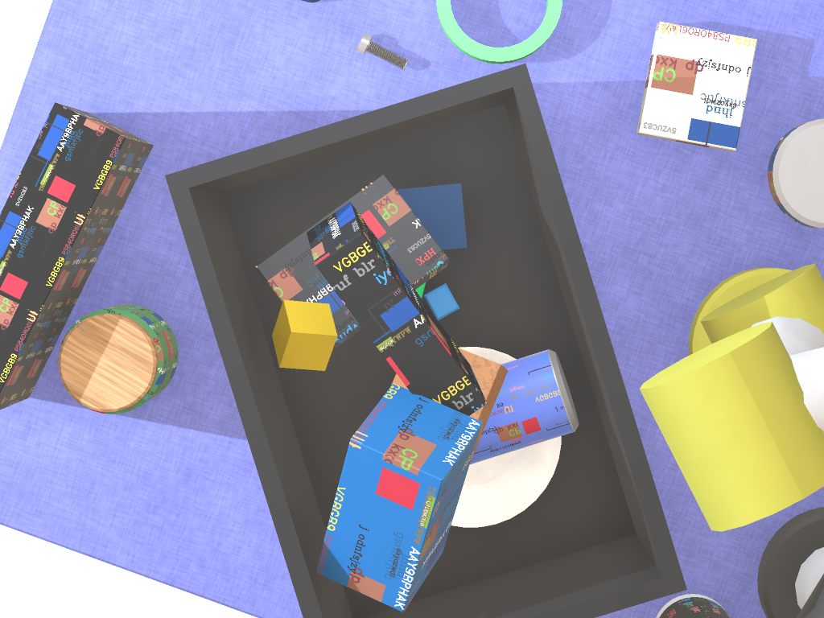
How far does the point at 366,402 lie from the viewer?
68.82 inches

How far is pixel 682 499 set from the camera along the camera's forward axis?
1.750m

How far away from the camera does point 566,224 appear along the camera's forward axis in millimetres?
1524

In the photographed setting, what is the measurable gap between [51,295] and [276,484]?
22.7cm

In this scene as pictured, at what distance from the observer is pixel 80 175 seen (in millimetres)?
1594

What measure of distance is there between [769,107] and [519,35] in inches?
8.04

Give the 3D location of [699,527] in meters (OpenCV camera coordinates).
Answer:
(0.227, 0.173, 1.751)

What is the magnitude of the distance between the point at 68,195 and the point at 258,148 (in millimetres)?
161

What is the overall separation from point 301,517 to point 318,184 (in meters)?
0.286

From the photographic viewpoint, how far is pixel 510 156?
173.9cm

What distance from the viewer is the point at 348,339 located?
5.729 ft

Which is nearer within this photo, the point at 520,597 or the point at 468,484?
the point at 520,597

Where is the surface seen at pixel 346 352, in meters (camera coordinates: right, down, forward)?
(-0.052, 0.035, 1.747)

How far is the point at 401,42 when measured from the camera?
174.0 cm

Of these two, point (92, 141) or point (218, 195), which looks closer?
point (92, 141)

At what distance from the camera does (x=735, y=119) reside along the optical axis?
1.711 m

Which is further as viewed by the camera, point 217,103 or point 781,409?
point 217,103
